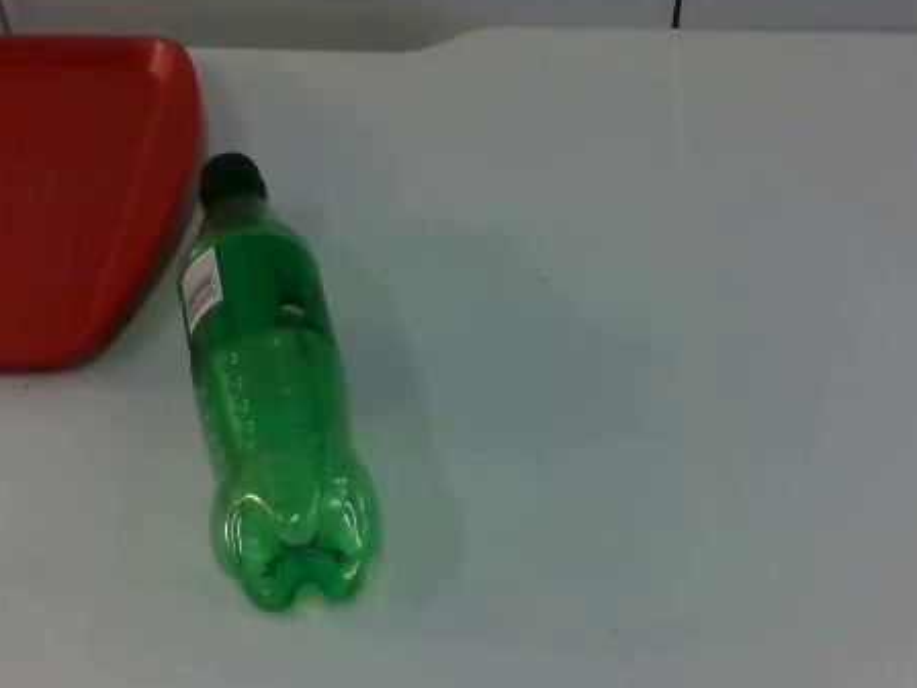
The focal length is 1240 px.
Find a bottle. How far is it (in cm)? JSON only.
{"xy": [293, 521], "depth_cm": 44.7}
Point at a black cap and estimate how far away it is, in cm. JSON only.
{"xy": [230, 173], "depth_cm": 58.0}
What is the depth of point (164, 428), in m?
0.537
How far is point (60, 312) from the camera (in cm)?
57.9
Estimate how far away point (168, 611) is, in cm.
47.6
